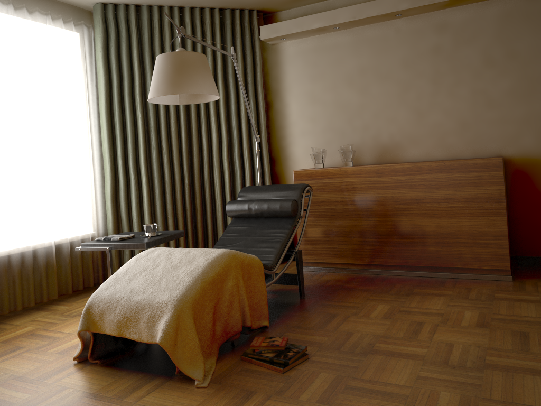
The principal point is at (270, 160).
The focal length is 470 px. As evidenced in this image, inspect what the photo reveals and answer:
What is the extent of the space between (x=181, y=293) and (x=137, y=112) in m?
2.35

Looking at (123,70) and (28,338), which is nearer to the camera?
(28,338)

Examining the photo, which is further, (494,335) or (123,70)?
(123,70)

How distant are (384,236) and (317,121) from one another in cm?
131

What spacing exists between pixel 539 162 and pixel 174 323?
3055mm

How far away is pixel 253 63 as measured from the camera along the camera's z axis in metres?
4.60

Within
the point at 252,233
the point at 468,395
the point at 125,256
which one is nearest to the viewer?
the point at 468,395

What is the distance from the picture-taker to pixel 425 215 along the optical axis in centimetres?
363

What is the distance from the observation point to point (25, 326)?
10.2ft

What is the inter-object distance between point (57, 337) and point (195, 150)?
1.99 m

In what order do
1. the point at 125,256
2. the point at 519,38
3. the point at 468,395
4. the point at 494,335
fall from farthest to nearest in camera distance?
the point at 125,256 → the point at 519,38 → the point at 494,335 → the point at 468,395

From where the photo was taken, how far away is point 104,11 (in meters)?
4.13

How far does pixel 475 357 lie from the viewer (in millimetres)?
2183

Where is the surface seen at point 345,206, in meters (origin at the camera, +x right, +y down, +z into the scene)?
(0.63, 0.39, 3.94)

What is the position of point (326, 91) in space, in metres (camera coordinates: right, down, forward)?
(0.53, -0.67, 4.45)

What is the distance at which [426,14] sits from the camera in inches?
158

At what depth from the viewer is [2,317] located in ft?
11.0

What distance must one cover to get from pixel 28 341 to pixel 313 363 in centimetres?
178

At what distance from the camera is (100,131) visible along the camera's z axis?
13.6ft

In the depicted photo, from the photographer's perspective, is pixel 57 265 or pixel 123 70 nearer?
pixel 57 265

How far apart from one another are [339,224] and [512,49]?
6.45 feet

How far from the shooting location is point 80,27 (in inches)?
159

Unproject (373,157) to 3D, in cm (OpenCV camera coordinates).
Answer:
(94, -3, 426)
